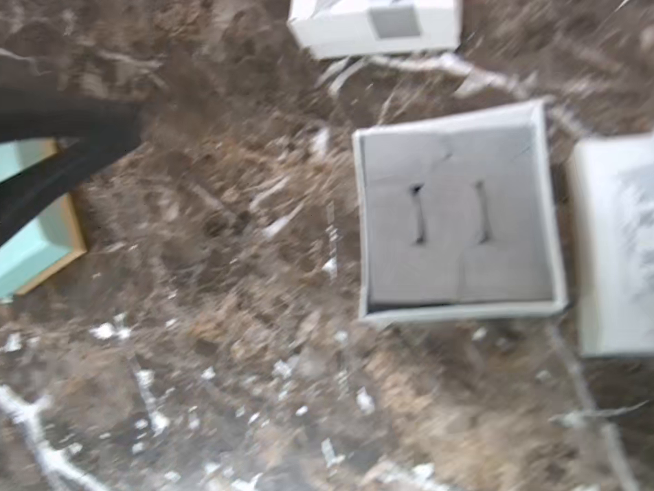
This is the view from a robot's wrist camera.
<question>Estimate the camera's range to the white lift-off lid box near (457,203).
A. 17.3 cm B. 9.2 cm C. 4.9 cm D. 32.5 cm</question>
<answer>A</answer>
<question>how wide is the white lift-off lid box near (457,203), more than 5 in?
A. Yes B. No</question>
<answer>B</answer>
